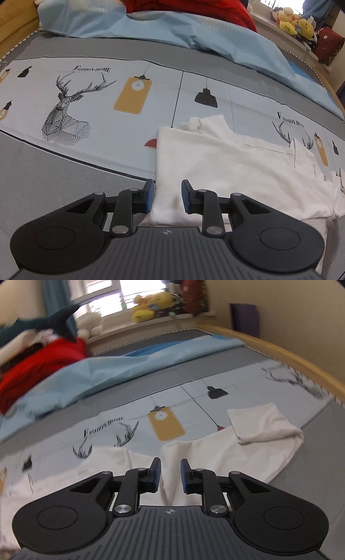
**camera to the surface at (245, 347) distance pls
A. 26.2 inches
B. 79.5 inches
C. 45.6 inches
D. 15.0 inches**
A. 26.2 inches

**The wooden-framed bed near (280, 351) from the folded sleeve near (262, 422), distance?
A. 27.9 inches
B. 17.0 inches**
B. 17.0 inches

**Please tell me whether the wooden-framed bed near (280, 351) or the folded sleeve near (262, 422) is farther from the camera.
A. the wooden-framed bed
B. the folded sleeve**
A. the wooden-framed bed

**Tell me the distance between the camera and the surface at (179, 355).
A. 24.6 inches
B. 52.6 inches**
A. 24.6 inches

**please estimate depth for the surface at (241, 444)
A. 27.7 inches
B. 17.5 inches
C. 7.0 inches
D. 11.1 inches**
D. 11.1 inches

